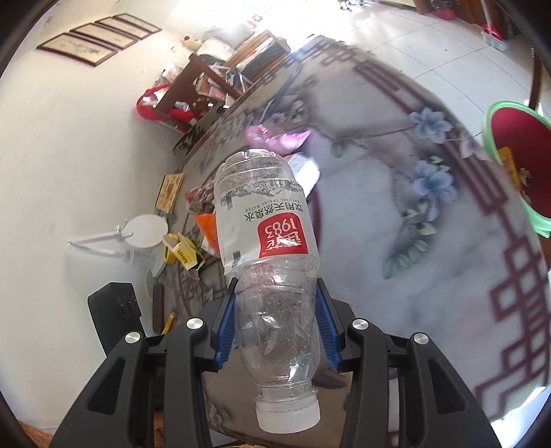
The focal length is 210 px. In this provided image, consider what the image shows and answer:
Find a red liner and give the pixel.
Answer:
(517, 162)

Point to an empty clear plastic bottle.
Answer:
(265, 234)

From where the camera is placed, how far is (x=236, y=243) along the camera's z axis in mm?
118

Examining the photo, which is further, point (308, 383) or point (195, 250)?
point (195, 250)

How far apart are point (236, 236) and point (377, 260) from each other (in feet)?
0.582

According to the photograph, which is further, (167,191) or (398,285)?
(167,191)

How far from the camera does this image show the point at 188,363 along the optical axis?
0.179 ft

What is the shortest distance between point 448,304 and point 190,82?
1181 millimetres

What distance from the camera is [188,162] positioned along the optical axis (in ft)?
2.308

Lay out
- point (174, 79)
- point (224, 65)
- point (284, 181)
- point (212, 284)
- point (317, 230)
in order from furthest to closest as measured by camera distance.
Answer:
point (224, 65) → point (174, 79) → point (212, 284) → point (317, 230) → point (284, 181)

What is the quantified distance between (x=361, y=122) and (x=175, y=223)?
1.954 feet

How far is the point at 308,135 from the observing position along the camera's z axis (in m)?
0.329

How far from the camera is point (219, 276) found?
0.411 m

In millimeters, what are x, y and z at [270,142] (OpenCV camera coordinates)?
(-10, -155, 343)

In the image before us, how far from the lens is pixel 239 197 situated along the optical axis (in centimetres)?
12.5

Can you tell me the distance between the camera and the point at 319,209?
294 millimetres

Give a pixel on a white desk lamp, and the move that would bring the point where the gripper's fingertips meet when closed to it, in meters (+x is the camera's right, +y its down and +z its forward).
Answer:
(138, 241), offset (-0.433, -0.007, 0.434)

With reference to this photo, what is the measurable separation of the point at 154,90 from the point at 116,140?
1.645 feet

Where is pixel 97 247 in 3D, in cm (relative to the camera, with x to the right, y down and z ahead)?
(-58.7, 4.9, 51.2)

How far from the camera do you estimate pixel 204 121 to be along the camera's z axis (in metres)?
0.779
